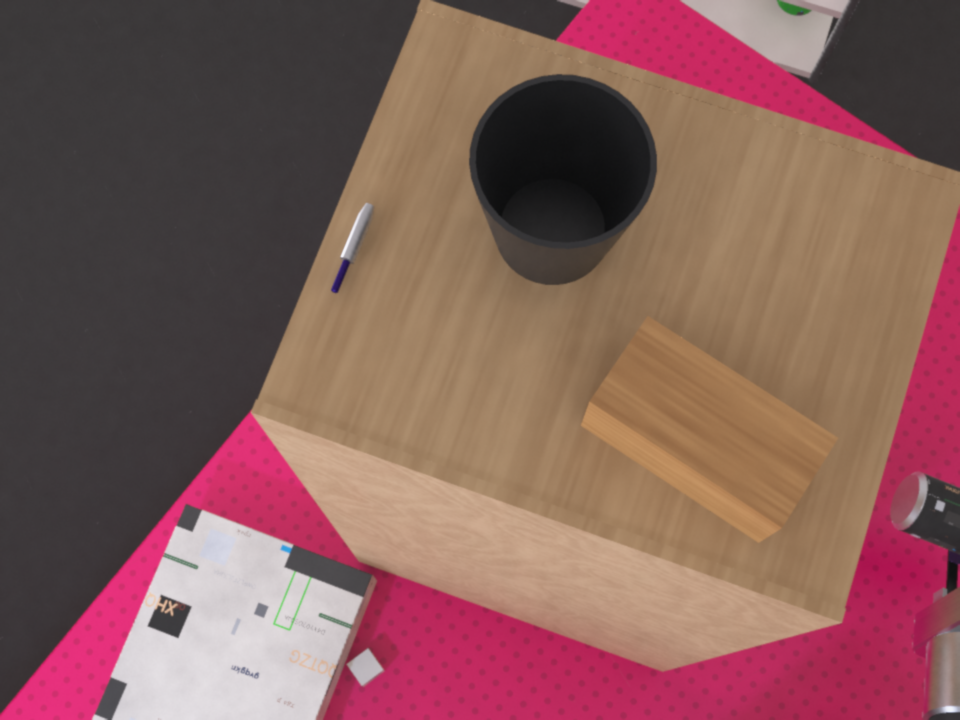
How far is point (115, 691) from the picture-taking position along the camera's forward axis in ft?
3.967

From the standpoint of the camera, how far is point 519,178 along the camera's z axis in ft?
2.270

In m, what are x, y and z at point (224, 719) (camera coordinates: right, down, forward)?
(-0.227, 0.319, 1.203)

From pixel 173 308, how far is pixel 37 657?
544 millimetres

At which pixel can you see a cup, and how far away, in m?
(561, 174), 0.699 m

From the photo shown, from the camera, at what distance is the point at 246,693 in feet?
3.966

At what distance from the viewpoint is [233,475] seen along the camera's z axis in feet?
4.329

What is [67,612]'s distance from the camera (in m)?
1.943

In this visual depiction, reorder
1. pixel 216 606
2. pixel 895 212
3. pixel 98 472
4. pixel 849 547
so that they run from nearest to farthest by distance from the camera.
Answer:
pixel 849 547 < pixel 895 212 < pixel 216 606 < pixel 98 472

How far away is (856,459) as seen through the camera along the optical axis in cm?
67.0

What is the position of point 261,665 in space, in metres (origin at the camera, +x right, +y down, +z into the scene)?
(-0.196, 0.274, 1.215)

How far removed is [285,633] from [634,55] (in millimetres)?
696

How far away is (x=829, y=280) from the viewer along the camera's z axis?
2.277 feet

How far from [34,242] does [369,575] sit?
1100mm

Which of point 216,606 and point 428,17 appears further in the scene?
point 216,606

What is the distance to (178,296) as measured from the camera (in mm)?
2066

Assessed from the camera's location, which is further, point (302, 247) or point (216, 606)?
point (302, 247)

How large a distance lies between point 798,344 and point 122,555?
4.845 feet
